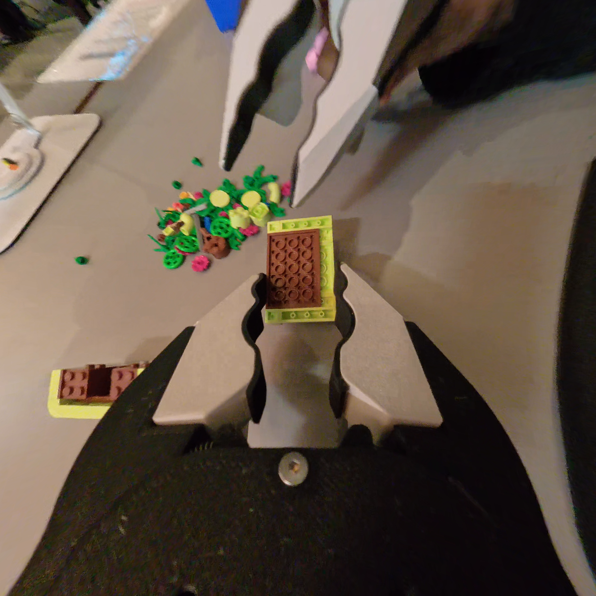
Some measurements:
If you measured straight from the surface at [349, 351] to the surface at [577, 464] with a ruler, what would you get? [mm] 122 mm
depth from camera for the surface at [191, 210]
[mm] 220 mm
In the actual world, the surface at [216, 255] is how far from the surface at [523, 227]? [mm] 214 mm
